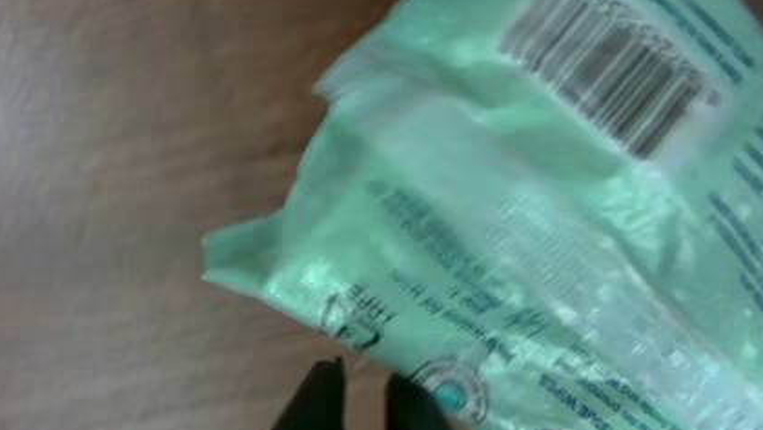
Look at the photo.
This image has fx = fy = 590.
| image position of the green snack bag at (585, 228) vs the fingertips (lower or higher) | higher |
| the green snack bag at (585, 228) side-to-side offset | right: 0.032 meters |
